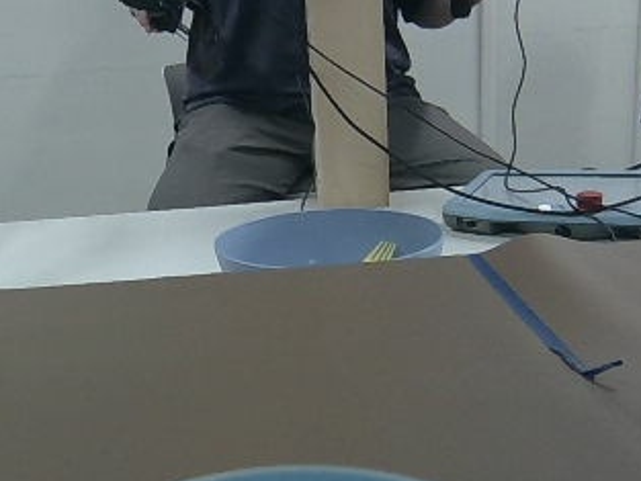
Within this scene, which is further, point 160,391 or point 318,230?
point 318,230

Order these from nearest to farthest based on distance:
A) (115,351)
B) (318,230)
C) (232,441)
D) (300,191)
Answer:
(232,441) → (115,351) → (318,230) → (300,191)

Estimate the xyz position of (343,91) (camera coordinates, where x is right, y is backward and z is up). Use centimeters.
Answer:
(2.8, -127.7, 19.6)

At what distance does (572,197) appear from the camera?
1132 millimetres

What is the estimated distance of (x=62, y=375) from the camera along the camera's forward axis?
1.764 ft

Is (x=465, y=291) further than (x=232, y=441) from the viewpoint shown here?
Yes

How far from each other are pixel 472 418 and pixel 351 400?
0.205 ft

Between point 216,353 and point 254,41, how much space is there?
1.122 metres

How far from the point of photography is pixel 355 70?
4.178 ft

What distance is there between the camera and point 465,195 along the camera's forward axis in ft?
4.005

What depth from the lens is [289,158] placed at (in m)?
1.556

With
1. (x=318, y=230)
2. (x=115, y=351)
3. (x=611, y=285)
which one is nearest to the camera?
(x=115, y=351)

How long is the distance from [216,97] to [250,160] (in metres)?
0.179

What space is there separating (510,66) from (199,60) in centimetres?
120.7

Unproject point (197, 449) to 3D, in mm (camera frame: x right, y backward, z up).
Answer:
(-58, -443, -99)

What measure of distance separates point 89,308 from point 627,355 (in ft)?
1.138

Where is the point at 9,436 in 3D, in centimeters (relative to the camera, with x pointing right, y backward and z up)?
(-15.7, -46.4, -9.9)

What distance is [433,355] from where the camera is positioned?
0.541 m

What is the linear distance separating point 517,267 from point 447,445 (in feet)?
0.886

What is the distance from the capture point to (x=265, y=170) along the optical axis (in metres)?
1.528

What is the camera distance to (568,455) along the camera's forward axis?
1.398 feet

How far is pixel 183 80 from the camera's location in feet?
5.769

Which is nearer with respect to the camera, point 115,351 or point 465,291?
point 115,351
